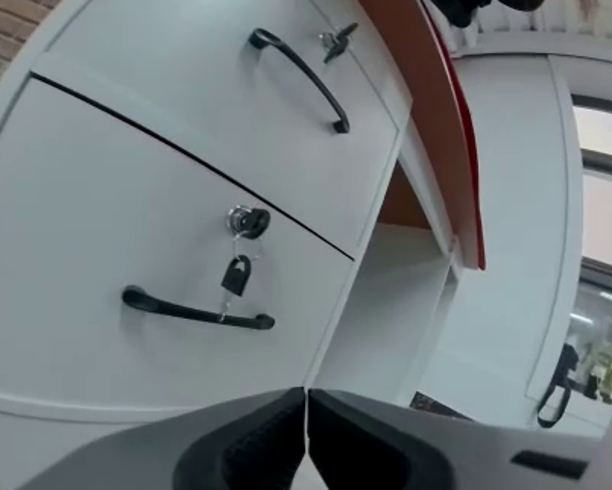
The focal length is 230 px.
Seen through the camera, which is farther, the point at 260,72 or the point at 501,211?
the point at 501,211

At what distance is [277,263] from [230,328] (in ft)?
0.212

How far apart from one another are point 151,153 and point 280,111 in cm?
9.8

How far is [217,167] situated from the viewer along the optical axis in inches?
5.51

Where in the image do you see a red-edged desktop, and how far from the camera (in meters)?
(427, 87), 0.279 meters

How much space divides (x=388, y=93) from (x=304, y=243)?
22.5 centimetres

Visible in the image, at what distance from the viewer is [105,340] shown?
0.336 ft

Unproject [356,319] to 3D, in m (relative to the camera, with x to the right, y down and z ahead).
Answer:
(0.179, 0.261, 0.772)

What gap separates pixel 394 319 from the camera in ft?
2.259

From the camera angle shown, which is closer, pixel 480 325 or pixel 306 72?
pixel 306 72

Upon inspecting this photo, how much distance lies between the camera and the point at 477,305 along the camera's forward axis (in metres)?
0.979

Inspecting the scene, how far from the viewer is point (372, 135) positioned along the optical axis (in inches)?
9.89

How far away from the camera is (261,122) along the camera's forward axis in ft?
0.511

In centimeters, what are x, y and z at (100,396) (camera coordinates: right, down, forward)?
(-13.5, 9.4, 9.8)

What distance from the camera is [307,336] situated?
0.762 feet

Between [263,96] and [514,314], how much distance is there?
132.1 cm

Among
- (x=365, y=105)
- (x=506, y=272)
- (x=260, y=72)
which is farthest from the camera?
(x=506, y=272)

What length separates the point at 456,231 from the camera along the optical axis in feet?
2.112
